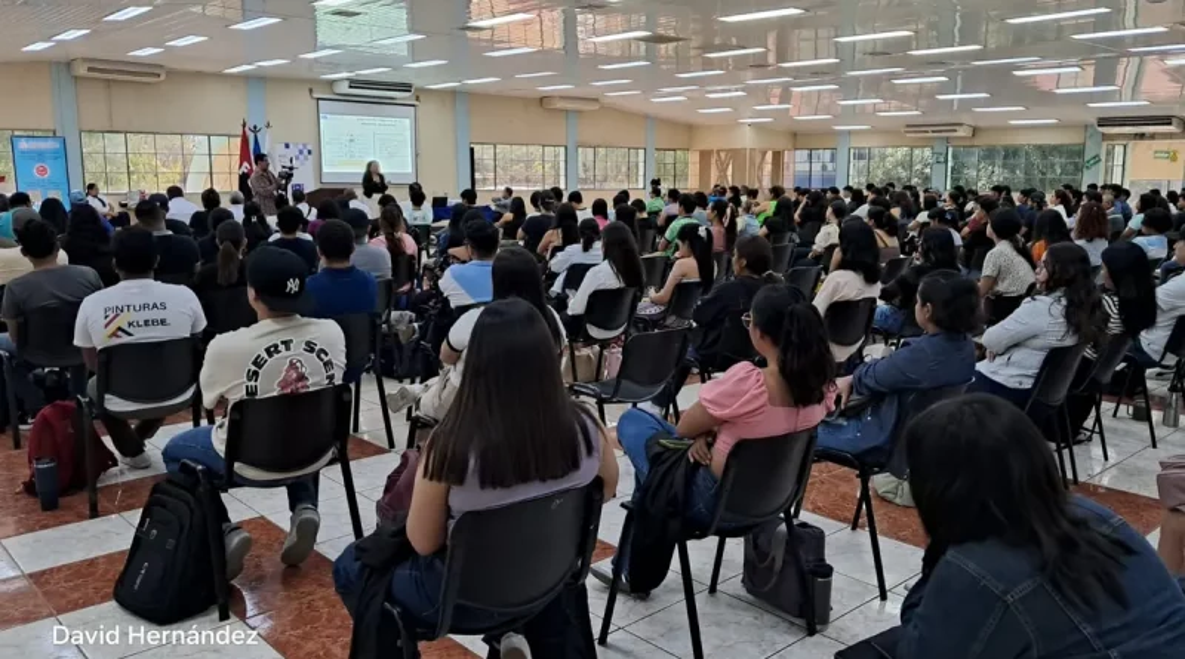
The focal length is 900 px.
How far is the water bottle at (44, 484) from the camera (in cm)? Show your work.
Opposite edges: (46, 458), (45, 511)
Real size ≈ 21.1 cm
Apparent size = √((46 - 45)² + (511 - 458)²) = 53 px
Distance = focal length · real size / apparent size = 900 · 21.1 / 53 = 358.3 cm
